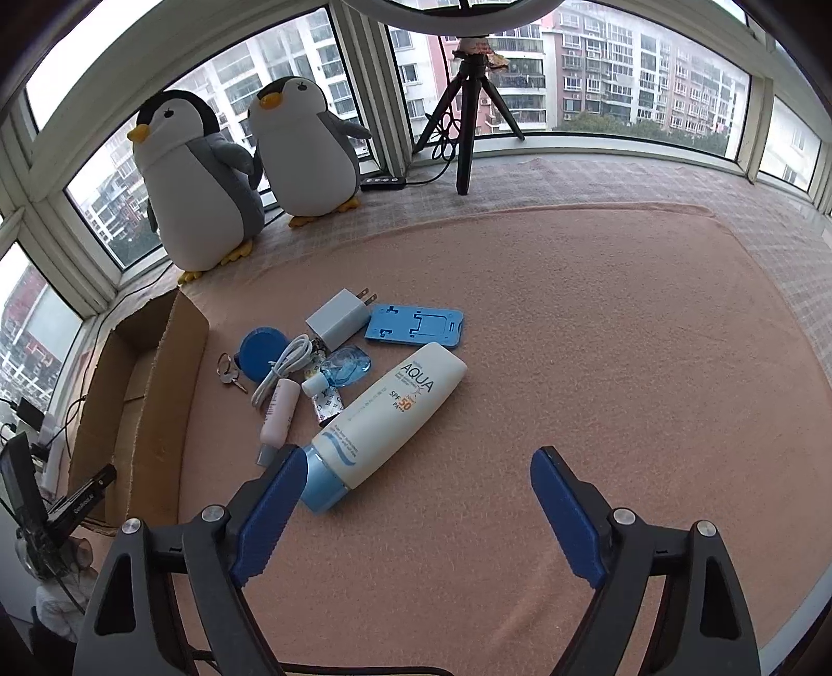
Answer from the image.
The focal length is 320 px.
Which side of the pink tube do I nudge, left or right, so it ends up farther from the middle of the image?
right
In which direction, left or right, would the blue round case @ (260, 349) travel across the frame if it were brought toward the middle?
right
To slide the pink tube toward the centre of the photo, which side of it should you push on, left or right?
left
Would the blue round case @ (260, 349) be cut away before the middle if you cropped the photo bit by bit from its left side?
yes
